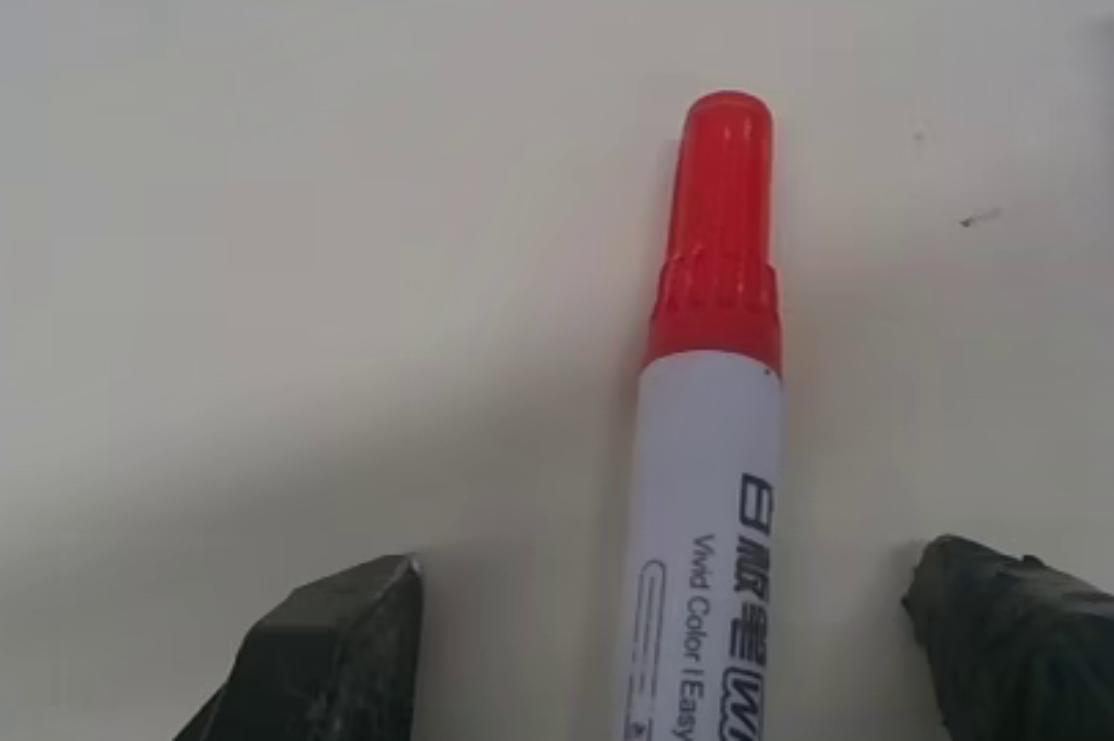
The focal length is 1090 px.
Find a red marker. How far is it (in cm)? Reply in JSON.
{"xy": [682, 736], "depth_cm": 9.0}
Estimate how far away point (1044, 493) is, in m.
0.114
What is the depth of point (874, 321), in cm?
12.2
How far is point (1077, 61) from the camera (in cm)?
13.3
